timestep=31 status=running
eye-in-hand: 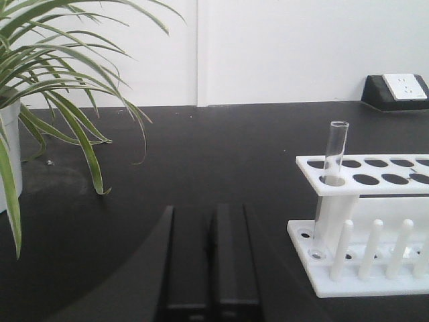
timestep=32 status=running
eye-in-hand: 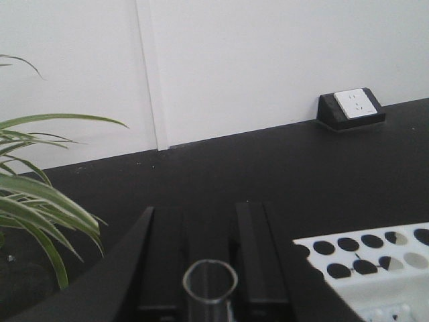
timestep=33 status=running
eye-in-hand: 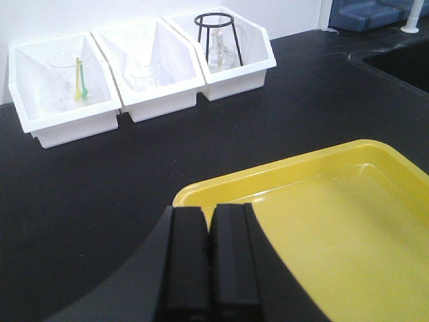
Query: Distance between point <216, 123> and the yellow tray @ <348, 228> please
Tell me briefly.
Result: Around 11.5 inches, point to point.
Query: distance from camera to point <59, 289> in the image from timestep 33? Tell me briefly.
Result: Maybe 14.6 inches.
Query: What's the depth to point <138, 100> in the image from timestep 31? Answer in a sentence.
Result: The camera is 31.8 inches from point <138, 100> in the image from timestep 31.
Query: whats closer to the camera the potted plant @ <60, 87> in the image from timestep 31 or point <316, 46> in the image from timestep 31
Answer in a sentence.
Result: I'd say the potted plant @ <60, 87> in the image from timestep 31.
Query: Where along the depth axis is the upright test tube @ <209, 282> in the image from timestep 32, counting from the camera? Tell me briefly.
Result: Around 3.4 inches.
